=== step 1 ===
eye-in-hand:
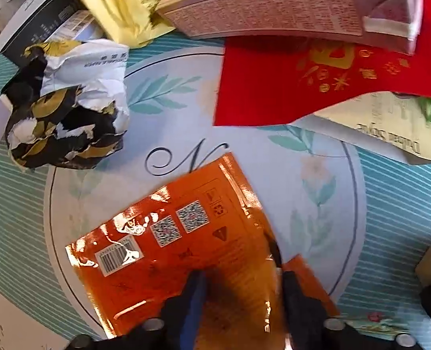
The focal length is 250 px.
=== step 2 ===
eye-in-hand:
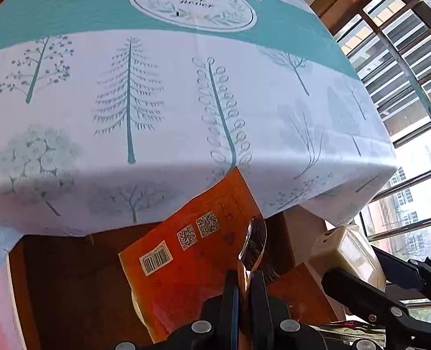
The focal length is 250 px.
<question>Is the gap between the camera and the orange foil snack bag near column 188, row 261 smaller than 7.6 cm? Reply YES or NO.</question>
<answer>NO</answer>
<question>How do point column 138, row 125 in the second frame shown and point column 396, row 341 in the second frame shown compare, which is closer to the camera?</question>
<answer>That would be point column 396, row 341 in the second frame shown.</answer>
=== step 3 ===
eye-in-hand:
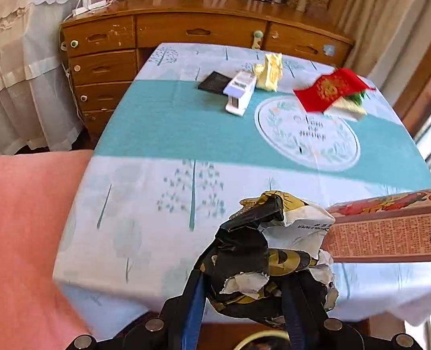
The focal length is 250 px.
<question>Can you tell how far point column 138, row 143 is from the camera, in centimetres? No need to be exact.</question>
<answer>37 cm.</answer>
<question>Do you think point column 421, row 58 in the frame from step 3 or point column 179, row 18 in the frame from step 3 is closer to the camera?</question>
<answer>That's point column 421, row 58 in the frame from step 3.</answer>
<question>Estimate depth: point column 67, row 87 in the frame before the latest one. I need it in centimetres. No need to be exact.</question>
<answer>I'd say 19 cm.</answer>
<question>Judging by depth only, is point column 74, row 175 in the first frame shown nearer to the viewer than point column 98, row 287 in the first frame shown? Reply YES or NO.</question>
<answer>NO</answer>
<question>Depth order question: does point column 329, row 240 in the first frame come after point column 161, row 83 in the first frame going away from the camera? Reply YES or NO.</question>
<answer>NO</answer>
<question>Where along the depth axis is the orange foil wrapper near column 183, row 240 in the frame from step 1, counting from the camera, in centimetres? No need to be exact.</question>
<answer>Estimated at 13 cm.</answer>
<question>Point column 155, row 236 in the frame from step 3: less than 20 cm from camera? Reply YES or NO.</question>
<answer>NO</answer>
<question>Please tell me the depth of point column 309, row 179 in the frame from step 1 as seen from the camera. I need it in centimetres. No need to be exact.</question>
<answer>It's about 14 cm away.</answer>
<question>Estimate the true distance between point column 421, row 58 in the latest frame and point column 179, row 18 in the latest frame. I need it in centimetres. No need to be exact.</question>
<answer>About 89 cm, straight-line.</answer>
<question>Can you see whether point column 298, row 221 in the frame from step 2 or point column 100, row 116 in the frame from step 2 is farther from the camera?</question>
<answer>The more distant is point column 298, row 221 in the frame from step 2.</answer>
